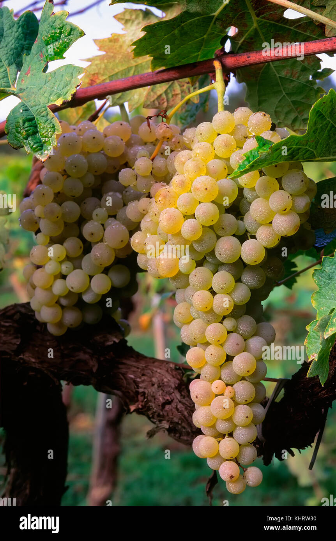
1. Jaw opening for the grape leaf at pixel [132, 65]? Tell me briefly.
Around 85 mm, I'd say.
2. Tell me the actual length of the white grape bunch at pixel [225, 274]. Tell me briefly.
close to 206 mm
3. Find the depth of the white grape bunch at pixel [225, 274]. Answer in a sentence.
Its depth is about 396 mm.
